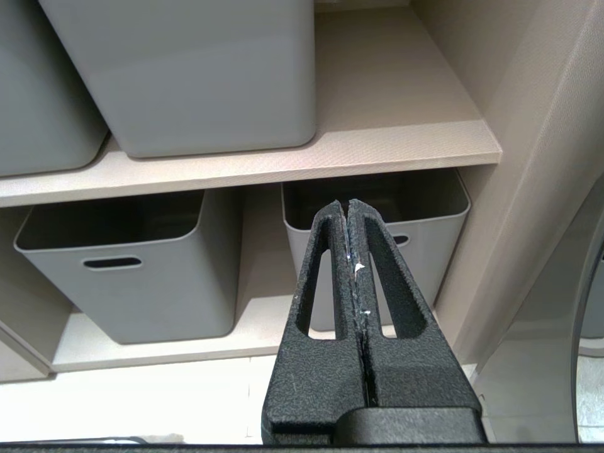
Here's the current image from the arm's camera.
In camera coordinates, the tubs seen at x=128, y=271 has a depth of 58.5 cm.
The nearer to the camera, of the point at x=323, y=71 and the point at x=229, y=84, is the point at x=229, y=84.
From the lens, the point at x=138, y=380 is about 76.1 cm away.
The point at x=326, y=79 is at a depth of 58.1 cm.
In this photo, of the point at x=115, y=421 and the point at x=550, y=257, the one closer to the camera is the point at x=550, y=257.
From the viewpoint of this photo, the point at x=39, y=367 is 72.7 cm away.
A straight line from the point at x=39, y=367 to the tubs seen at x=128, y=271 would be 32.0 cm long.
